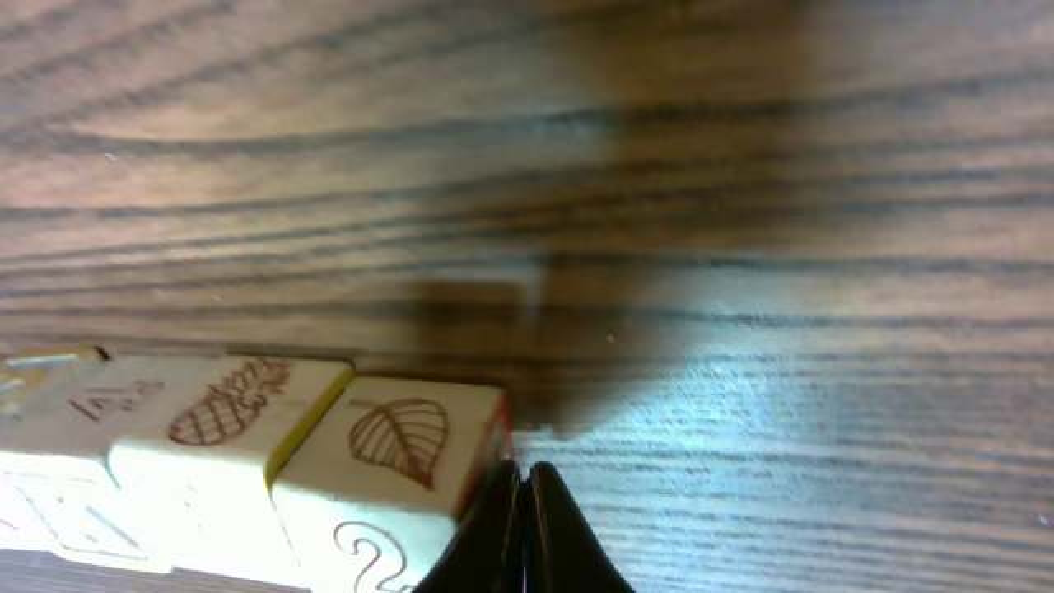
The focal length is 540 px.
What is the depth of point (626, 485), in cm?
10.6
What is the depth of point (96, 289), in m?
0.11
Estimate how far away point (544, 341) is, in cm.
9.4
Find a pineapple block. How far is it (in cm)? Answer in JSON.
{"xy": [195, 462], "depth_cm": 8.4}
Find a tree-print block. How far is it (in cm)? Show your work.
Location: (397, 438)
Edge pixels: (349, 443), (445, 443)
Size in the image = 445 - 349 = 96 px
True size ~ 1.6 cm
Distance from the camera = focal length * true size / size in the image = 540 * 1.6 / 96 = 9.0 cm
